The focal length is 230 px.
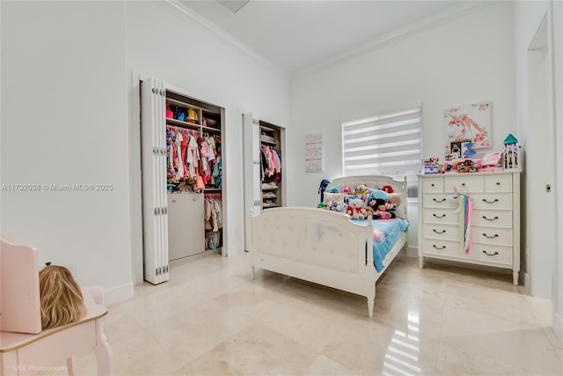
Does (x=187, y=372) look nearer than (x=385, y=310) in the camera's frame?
Yes

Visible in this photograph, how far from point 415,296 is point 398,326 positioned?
0.58m

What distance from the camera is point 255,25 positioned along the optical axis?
317 centimetres

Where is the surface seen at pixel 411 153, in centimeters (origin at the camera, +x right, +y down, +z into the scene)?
(184, -49, 332)

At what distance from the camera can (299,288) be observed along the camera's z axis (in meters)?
2.31

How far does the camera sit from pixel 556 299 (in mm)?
1506

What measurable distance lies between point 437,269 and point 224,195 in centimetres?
285

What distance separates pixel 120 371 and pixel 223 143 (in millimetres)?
2669

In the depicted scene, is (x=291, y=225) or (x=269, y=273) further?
(x=269, y=273)

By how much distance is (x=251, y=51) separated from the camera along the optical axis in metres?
3.75

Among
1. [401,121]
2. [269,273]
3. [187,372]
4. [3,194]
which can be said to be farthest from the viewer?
[401,121]

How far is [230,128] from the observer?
3469mm

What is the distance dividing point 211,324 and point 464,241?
257 cm

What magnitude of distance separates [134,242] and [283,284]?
64.2 inches

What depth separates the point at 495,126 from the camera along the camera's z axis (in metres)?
2.76

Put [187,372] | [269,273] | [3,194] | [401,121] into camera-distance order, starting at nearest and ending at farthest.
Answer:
[187,372] → [3,194] → [269,273] → [401,121]

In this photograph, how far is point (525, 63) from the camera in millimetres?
2205

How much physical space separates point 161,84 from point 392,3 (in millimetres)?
2872

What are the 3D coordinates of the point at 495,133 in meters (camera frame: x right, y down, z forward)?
(2.52, -0.64, 2.76)

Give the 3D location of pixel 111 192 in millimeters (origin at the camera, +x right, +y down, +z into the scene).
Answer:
(-1485, 38, 2043)

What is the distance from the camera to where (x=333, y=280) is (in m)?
1.94

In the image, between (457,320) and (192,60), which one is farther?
(192,60)

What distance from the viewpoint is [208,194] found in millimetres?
3580
